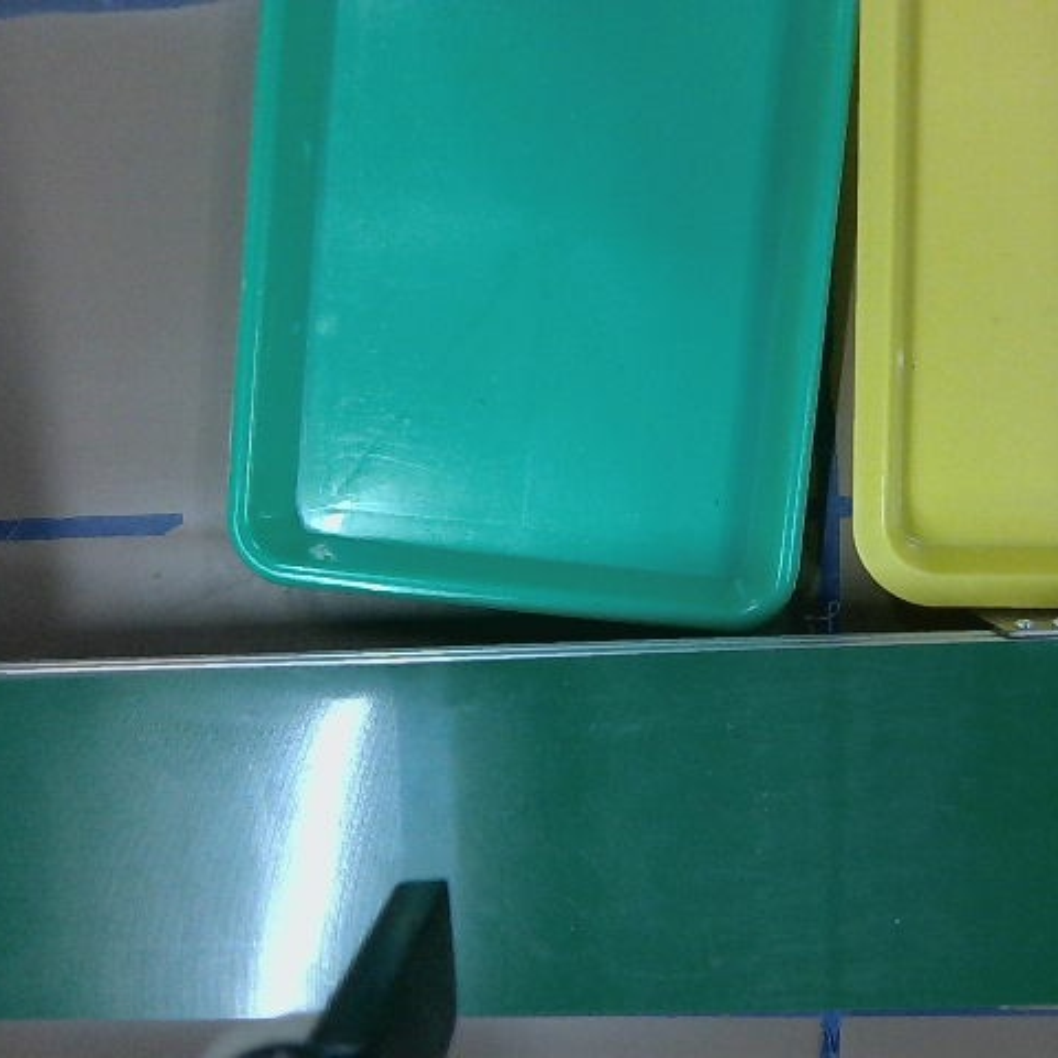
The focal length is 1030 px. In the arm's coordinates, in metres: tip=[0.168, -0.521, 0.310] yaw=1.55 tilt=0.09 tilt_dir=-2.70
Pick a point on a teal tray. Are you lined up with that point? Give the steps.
Teal tray: pixel (541, 225)
Where the gripper would land: (740, 659)
Error right in the picture ≈ -0.084 m
Error up in the picture ≈ 0.187 m
Picture right, in the arm's axes = (cos(yaw), sin(yaw)) = (cos(1.55), sin(1.55)) = (0.021, 1.000)
Picture up, in the arm's axes = (-sin(yaw), cos(yaw)) = (-1.000, 0.021)
Move = error right × picture right + error up × picture up = -0.084 × (0.021, 1.000) + 0.187 × (-1.000, 0.021) = (-0.189, -0.080) m
New position = tip + move = (0.168, -0.521) + (-0.189, -0.080) = (-0.021, -0.601) m
Length of the move = √((-0.189)² + (-0.080)²) = 0.205 m
Lined up (within 0.02 m)? 0.205 ≥ 0.02, so no
